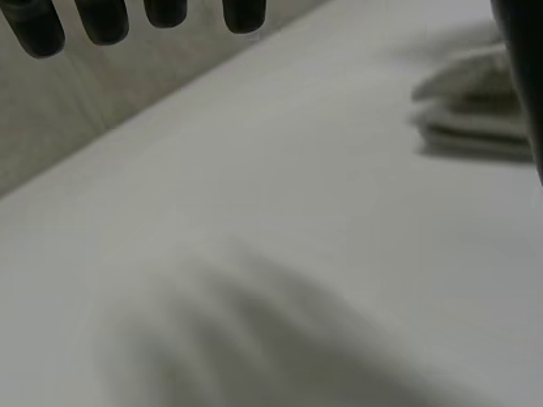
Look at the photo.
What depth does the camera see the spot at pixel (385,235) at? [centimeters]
~25.6 cm
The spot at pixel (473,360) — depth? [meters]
~0.181 m
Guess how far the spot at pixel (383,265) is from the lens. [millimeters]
~239 mm
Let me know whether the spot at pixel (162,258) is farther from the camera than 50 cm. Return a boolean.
False
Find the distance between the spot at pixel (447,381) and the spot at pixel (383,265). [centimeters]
~6.9 cm
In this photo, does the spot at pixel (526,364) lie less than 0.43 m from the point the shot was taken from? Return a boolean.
True
